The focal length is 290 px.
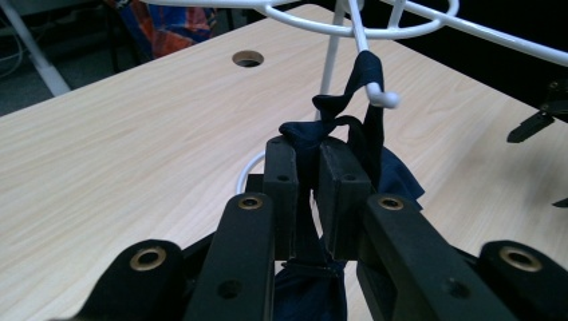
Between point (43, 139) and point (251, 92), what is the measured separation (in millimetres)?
247

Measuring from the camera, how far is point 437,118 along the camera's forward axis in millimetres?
410

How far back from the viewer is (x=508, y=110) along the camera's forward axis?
1.440 feet

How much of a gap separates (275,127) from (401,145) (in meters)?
0.161

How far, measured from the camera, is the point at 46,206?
0.267 metres

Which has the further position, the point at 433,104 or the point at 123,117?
the point at 433,104

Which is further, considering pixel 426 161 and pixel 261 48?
pixel 261 48

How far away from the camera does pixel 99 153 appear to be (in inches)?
12.31

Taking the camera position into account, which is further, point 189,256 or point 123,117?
point 123,117

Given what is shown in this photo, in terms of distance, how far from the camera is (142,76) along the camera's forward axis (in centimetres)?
40.6

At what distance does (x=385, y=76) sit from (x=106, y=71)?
4.514 feet

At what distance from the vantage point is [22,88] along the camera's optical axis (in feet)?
4.146

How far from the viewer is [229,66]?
44.2 cm

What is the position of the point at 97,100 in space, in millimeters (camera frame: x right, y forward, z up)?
(-236, 366, 75)

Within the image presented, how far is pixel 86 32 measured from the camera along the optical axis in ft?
5.152

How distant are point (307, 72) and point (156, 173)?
10.67 inches

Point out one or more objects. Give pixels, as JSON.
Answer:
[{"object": "strap", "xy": [367, 74]}]

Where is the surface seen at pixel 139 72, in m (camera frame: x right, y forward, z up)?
(-0.203, 0.411, 0.124)
